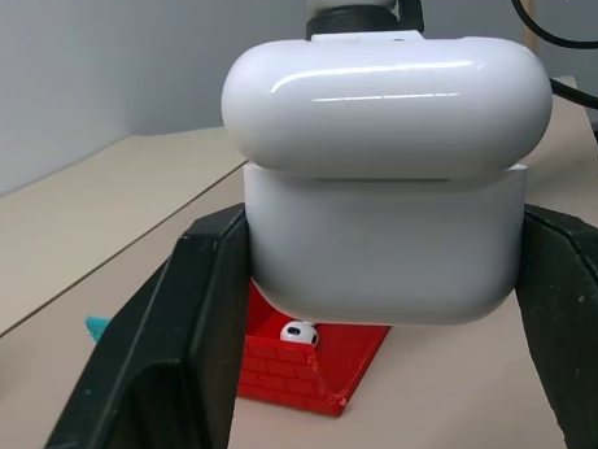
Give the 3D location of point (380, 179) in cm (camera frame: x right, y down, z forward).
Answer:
(1.3, -0.7, 8.3)

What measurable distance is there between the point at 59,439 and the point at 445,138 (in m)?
0.06

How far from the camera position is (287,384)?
205 mm

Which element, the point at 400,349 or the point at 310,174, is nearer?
the point at 310,174

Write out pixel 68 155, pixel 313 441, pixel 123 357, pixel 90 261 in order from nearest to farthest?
pixel 123 357 → pixel 313 441 → pixel 90 261 → pixel 68 155

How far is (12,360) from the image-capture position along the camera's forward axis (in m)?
0.31

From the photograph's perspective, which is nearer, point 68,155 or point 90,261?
point 90,261

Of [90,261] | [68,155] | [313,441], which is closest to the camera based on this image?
[313,441]

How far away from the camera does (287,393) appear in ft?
0.68

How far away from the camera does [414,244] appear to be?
8.6 centimetres

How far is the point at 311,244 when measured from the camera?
88 mm

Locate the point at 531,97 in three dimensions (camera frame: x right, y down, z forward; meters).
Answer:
(0.033, -0.018, 0.070)

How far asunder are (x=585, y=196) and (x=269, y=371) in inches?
9.08

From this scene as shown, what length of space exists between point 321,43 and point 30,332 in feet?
1.06

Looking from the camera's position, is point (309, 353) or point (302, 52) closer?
point (302, 52)

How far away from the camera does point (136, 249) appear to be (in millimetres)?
424

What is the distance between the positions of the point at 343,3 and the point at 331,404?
175 millimetres

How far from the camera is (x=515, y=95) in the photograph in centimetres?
6.9

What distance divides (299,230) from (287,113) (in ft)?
0.07

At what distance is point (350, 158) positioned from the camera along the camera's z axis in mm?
77

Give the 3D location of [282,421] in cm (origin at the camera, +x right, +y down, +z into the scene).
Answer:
(-0.6, 7.6, 20.3)

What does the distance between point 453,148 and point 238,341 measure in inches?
1.83

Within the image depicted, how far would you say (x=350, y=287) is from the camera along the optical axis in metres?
0.09
